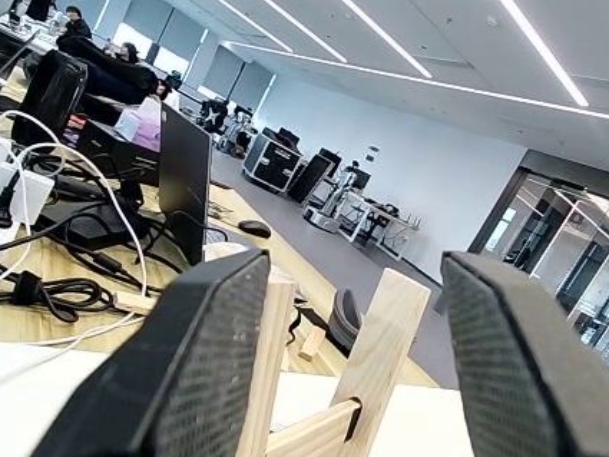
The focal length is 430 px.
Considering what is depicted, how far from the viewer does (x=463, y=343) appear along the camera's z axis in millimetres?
80

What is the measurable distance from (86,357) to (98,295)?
121 mm

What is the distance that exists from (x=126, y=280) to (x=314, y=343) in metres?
0.306

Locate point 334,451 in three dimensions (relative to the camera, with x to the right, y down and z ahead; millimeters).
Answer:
(20, 146, 276)

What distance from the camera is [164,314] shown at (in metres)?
0.069

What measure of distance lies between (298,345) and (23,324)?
0.376 metres

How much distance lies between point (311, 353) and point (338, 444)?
435 millimetres

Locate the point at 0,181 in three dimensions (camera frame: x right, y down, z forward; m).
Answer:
(-0.372, -0.057, 0.592)

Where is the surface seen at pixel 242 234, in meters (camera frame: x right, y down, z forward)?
(-0.167, 0.016, 1.227)

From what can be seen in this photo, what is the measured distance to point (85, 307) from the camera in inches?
21.04

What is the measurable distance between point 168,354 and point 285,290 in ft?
0.307

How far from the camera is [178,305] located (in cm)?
7.0

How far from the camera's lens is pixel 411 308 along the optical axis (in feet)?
0.851

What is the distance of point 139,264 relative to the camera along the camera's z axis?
2.345 ft

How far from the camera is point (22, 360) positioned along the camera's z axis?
0.412m

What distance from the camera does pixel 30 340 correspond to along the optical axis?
0.448 meters

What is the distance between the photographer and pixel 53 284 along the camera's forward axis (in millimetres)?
543
